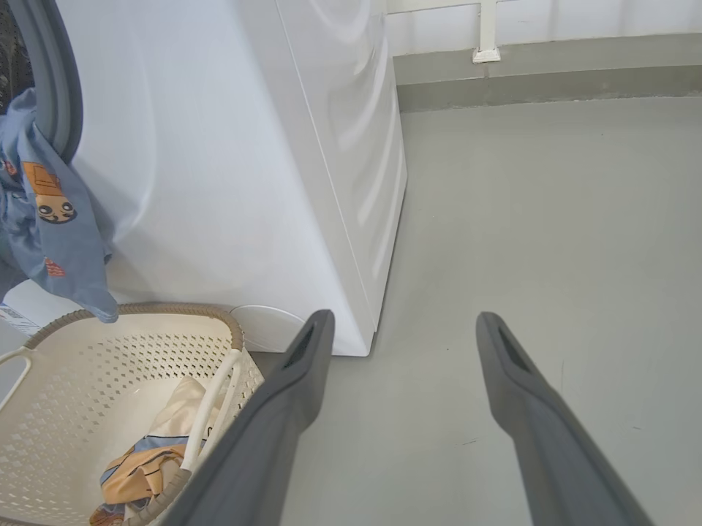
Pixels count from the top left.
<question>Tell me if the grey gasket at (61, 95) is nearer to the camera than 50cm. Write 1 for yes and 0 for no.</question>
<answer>1</answer>
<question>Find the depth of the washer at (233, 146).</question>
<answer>It's about 24.3cm away.</answer>
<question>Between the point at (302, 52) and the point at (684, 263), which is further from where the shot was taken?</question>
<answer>That's the point at (684, 263).</answer>
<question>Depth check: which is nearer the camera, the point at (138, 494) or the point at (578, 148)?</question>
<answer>The point at (138, 494) is nearer.</answer>
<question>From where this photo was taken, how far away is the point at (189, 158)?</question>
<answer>It's about 25.8cm away.</answer>
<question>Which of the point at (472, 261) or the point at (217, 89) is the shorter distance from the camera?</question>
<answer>Should be the point at (217, 89).</answer>
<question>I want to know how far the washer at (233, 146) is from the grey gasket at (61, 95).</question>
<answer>I get 13.3cm.</answer>
